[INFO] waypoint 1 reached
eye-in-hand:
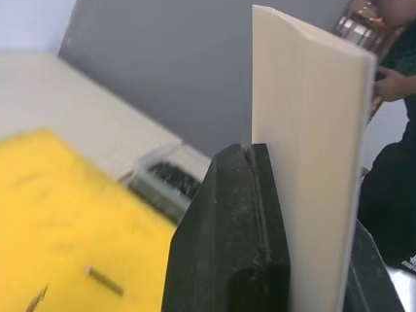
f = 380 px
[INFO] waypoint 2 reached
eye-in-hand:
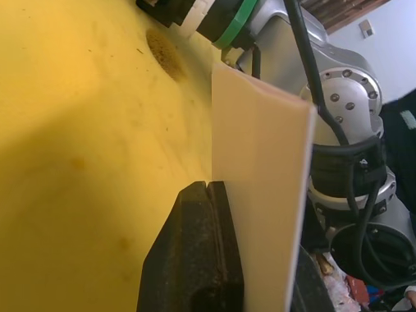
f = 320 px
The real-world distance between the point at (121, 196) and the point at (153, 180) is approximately three centimetres.
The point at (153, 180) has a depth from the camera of seventeen centimetres.
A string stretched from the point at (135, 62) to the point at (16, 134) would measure eleven centimetres.
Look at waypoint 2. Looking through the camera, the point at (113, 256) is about thirteen centimetres away.
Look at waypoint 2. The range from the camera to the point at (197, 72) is twenty-eight centimetres.
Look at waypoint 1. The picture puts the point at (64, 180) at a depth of forty-nine centimetres.
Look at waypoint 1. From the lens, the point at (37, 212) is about forty-three centimetres away.
